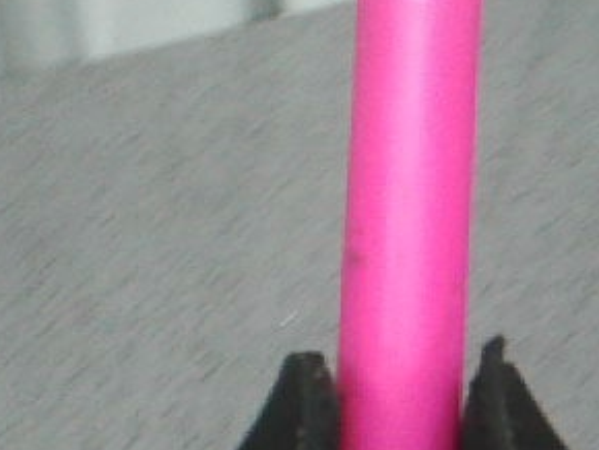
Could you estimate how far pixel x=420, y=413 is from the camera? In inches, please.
4.1
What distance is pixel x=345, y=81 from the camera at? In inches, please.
21.2
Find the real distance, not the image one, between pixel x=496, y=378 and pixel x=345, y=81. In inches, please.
17.4
